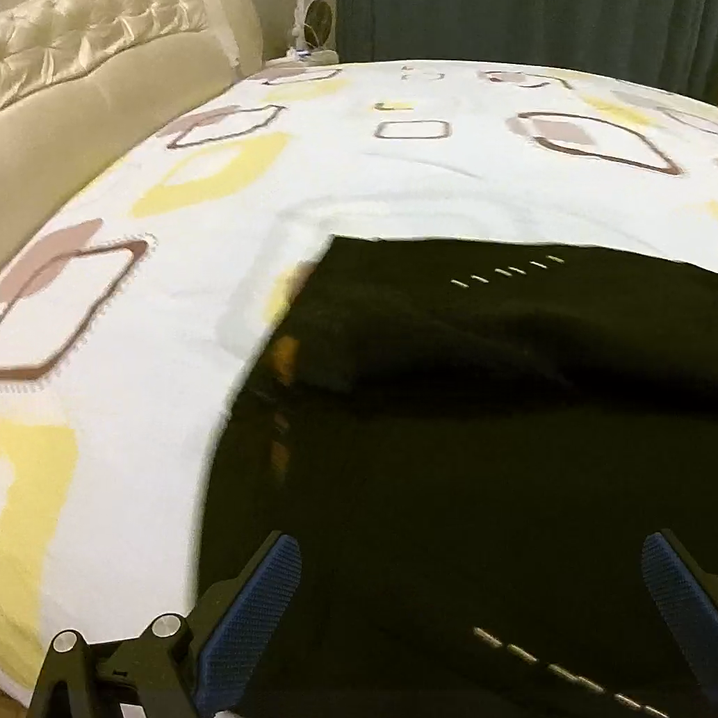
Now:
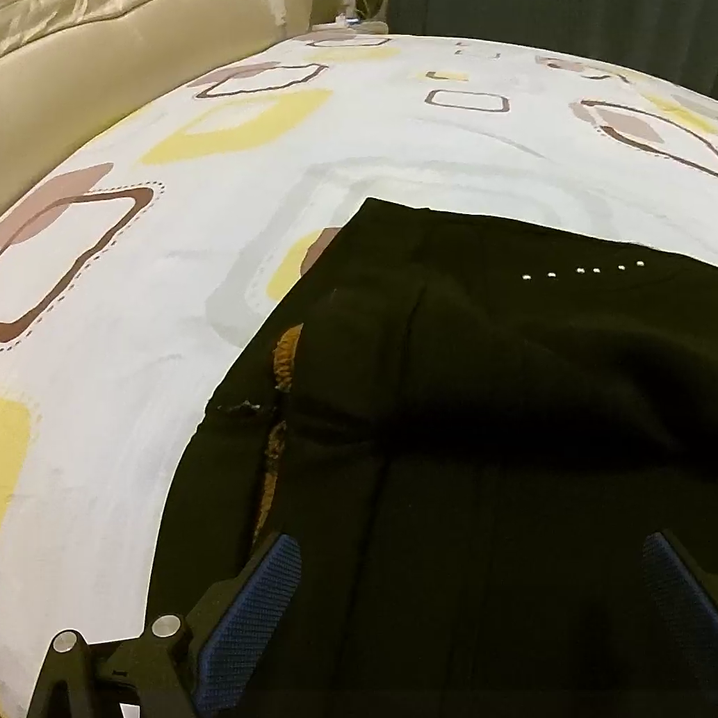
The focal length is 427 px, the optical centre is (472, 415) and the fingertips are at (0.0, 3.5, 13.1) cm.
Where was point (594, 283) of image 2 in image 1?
[519, 280]
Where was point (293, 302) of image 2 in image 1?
[283, 322]
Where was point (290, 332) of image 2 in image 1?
[285, 342]
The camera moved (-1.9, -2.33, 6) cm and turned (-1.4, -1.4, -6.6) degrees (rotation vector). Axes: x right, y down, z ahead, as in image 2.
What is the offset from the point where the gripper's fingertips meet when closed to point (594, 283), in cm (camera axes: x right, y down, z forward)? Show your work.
Same point in image 1: (519, 280)
Lens distortion: too large to triangulate
Estimated depth ≈ 22.6 cm
Right of the camera ≈ 6.9 cm
Down from the camera ≈ -7.4 cm
Offset = (right, down, depth) - fingertips = (6.9, -7.4, 22.6) - (0.0, 3.5, 13.1) = (6.9, -10.9, 9.5) cm
If I closed now, would that point be between the fingertips? no
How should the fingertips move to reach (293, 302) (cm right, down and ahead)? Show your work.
Same point in image 1: (283, 322)
Lens distortion: too large to triangulate
Estimated depth ≈ 19.2 cm
Right of the camera ≈ -8.8 cm
Down from the camera ≈ -5.5 cm
Offset = (right, down, depth) - fingertips = (-8.8, -5.5, 19.2) - (0.0, 3.5, 13.1) = (-8.8, -9.0, 6.1) cm
If I closed now, would that point be between the fingertips? no
